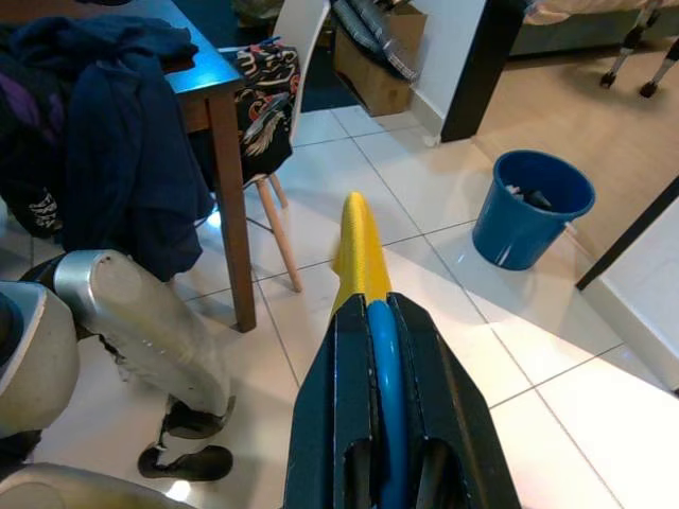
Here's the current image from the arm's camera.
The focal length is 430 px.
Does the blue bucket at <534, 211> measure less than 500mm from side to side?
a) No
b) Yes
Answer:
b) Yes
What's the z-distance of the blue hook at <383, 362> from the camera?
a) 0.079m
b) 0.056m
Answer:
a) 0.079m
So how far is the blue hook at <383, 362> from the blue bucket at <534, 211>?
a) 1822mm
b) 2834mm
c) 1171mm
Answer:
c) 1171mm
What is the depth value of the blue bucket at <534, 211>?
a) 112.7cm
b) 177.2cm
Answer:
a) 112.7cm
